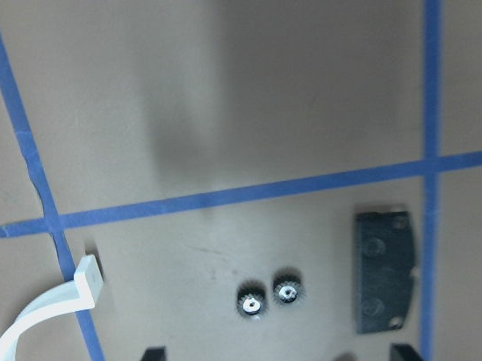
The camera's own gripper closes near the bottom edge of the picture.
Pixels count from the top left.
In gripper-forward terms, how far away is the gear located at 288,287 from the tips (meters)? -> 0.119
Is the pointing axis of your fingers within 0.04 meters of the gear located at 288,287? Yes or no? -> yes
